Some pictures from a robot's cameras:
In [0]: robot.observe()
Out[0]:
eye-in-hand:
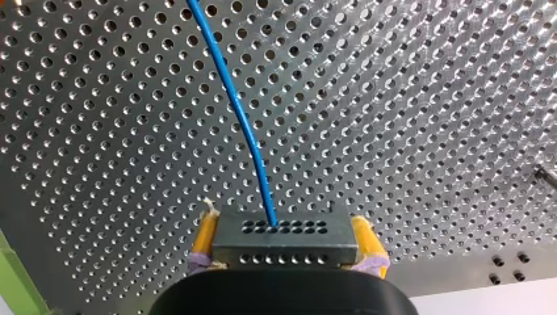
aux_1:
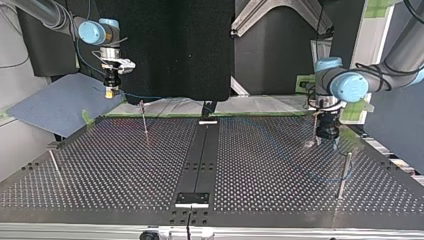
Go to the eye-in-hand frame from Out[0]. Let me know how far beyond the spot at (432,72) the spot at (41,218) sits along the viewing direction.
Around 5.8 cm.
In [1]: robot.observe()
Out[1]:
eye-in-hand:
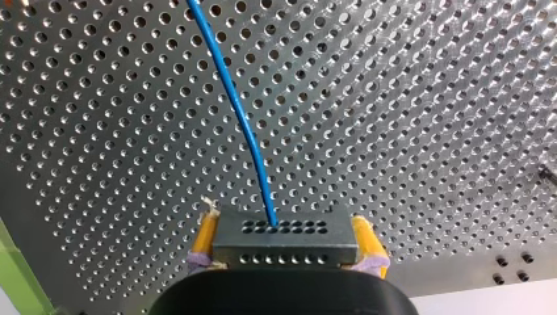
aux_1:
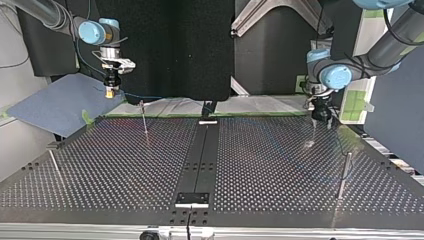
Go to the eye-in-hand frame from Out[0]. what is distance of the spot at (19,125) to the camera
Around 35.1 cm.
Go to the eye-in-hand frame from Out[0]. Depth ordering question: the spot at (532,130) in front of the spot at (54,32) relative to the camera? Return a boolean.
False
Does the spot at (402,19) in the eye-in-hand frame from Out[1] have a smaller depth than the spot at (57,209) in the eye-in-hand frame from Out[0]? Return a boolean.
True
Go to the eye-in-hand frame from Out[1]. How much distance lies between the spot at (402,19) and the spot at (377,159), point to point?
Around 12.9 cm.
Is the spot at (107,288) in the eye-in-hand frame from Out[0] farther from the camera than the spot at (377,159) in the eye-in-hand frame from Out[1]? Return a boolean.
True
